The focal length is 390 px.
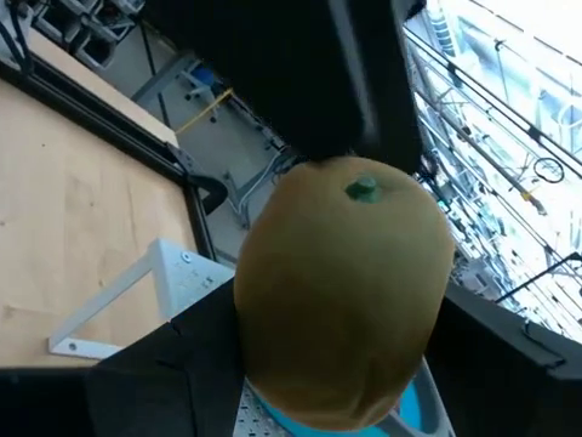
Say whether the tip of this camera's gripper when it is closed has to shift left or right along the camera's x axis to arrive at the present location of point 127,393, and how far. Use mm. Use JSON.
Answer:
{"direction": "left", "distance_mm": 29}

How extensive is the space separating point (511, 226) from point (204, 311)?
4558 millimetres

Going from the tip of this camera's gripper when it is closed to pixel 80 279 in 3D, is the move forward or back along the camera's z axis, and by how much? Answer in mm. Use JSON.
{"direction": "forward", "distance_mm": 270}

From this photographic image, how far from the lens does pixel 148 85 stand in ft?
8.010

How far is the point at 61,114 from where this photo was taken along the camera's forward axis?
51.7 cm

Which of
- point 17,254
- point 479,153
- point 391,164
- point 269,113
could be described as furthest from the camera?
point 479,153

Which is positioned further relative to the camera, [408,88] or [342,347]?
[408,88]

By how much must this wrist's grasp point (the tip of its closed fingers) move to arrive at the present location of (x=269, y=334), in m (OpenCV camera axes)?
(-0.015, 0.005, -0.030)

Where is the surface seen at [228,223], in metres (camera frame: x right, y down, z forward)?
(-0.485, 0.042, 3.042)

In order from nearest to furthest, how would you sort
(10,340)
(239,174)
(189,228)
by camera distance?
(10,340) → (189,228) → (239,174)

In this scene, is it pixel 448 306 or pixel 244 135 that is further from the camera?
pixel 244 135

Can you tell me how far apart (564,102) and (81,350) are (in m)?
4.226

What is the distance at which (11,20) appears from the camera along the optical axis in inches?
18.79

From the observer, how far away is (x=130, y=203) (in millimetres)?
525

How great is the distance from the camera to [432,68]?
4631 millimetres

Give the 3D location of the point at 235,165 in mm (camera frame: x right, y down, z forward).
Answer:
(-531, -507, 3767)

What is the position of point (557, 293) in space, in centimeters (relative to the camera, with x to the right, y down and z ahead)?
(244.3, 68.5, 354.5)

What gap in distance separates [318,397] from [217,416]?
21mm

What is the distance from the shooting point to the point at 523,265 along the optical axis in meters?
3.896

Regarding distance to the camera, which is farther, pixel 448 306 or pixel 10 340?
pixel 10 340

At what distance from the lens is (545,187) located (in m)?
3.722

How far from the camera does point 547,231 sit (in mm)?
3771

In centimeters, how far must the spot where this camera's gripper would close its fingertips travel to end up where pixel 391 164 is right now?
3.8

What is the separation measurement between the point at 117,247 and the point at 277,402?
0.413m

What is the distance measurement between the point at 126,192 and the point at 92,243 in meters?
0.131

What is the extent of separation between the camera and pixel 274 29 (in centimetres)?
6.1

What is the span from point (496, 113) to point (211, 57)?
15.401ft
